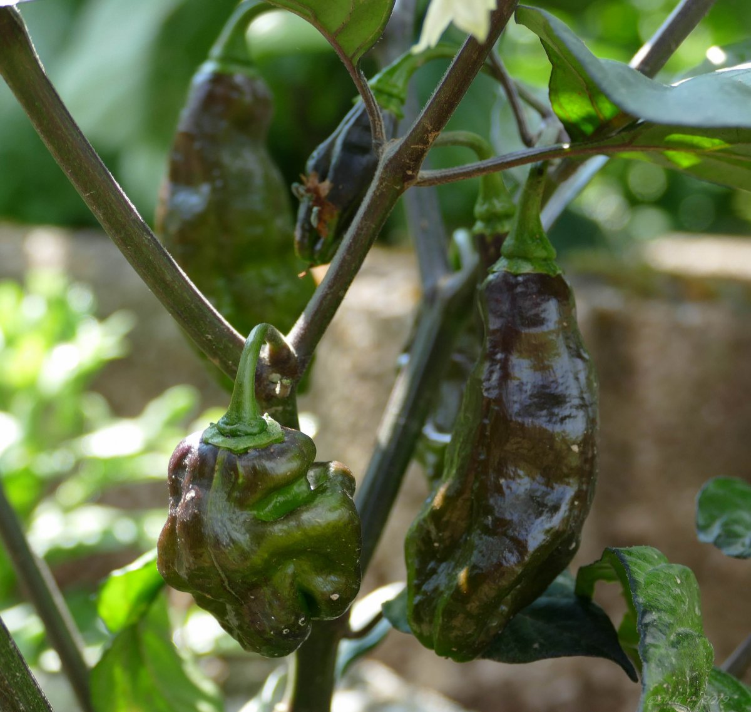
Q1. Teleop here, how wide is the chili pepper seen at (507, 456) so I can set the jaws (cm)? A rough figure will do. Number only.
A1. 3

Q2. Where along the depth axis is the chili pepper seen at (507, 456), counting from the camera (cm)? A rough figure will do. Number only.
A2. 24

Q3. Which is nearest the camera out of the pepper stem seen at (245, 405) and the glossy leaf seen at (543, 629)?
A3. pepper stem

